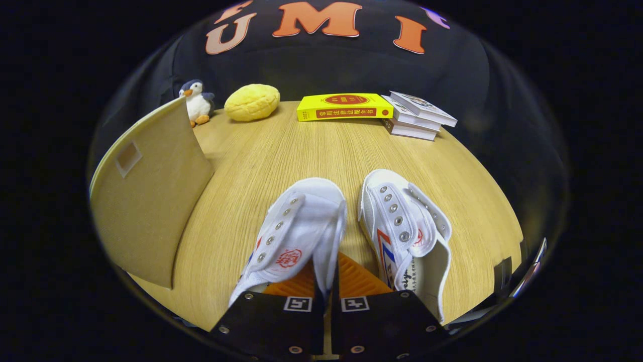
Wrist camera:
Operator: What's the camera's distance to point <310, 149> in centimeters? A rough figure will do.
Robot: 32 cm
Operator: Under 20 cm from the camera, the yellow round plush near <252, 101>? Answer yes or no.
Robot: No
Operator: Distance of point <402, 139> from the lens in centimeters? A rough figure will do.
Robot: 38 cm
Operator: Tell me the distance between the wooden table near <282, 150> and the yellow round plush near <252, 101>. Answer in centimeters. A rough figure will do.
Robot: 22 cm
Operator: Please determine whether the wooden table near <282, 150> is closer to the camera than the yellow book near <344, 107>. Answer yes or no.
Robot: Yes
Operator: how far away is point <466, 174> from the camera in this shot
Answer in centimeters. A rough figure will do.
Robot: 30 cm
